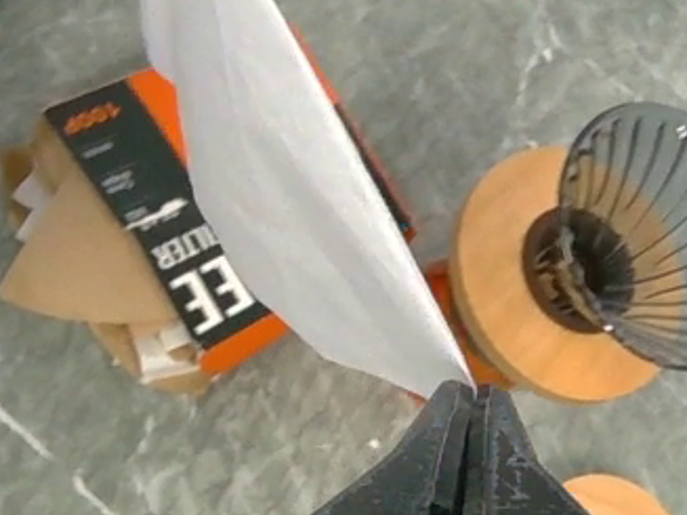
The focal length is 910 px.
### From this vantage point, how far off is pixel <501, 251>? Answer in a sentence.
It's roughly 390 mm from the lens.

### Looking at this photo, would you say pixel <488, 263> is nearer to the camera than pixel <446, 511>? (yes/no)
no

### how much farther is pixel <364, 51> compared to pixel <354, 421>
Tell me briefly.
Roughly 79 mm.

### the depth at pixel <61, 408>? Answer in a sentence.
I'd say 453 mm.

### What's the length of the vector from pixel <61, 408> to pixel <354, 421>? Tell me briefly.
Looks like 143 mm.

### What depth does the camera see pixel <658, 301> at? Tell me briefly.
390 mm from the camera.

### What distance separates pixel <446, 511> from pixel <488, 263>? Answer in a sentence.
The distance is about 300 mm.

